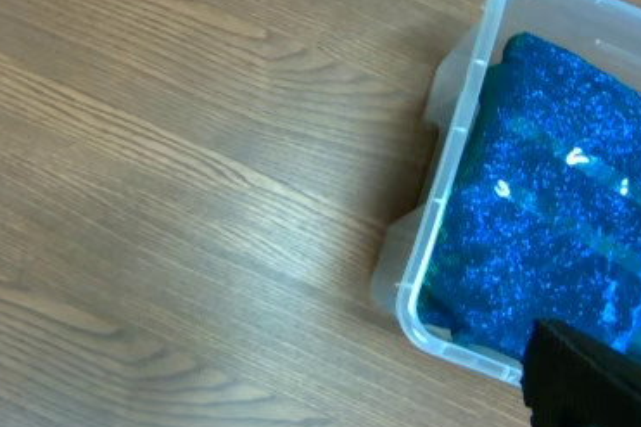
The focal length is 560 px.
The left/right displacement of the sparkly blue cloth seen at (581, 192) relative to the tool tip is 21.9cm right.
The distance between the lens and the sparkly blue cloth seen at (581, 192) is 37.0cm.
